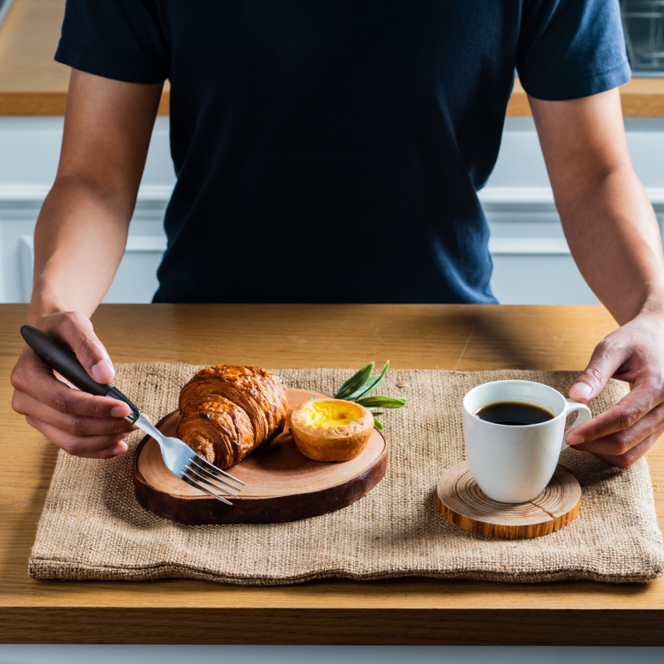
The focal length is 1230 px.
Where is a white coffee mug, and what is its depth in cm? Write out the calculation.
Pixel: (517, 444)
Opposite edges: (490, 497), (541, 384)
Size in pixels = sqrt((541 - 490)**2 + (497 - 384)**2) = 124 px
Actual size ~ 10.2 cm
Depth = focal length * actual size / size in pixels = 1230 * 10.2 / 124 = 101.2 cm
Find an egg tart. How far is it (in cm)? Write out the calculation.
Pixel: (331, 429)
Opposite edges: (291, 428), (372, 429)
Size in pixels = sqrt((372 - 291)**2 + (429 - 428)**2) = 81 px
Actual size ~ 7.1 cm
Depth = focal length * actual size / size in pixels = 1230 * 7.1 / 81 = 107.8 cm
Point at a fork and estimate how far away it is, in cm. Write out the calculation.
Pixel: (168, 445)
Opposite edges: (22, 327), (235, 497)
Size in pixels = sqrt((235 - 22)**2 + (497 - 327)**2) = 273 px
Actual size ~ 23.4 cm
Depth = focal length * actual size / size in pixels = 1230 * 23.4 / 273 = 105.4 cm
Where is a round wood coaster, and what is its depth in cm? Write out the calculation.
Pixel: (263, 481)
Opposite edges: (135, 488), (384, 472)
Size in pixels = sqrt((384 - 135)**2 + (488 - 472)**2) = 250 px
Actual size ~ 21.1 cm
Depth = focal length * actual size / size in pixels = 1230 * 21.1 / 250 = 103.8 cm
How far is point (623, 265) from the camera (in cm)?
124.8
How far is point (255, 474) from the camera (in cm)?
105.8
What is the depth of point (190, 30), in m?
1.345
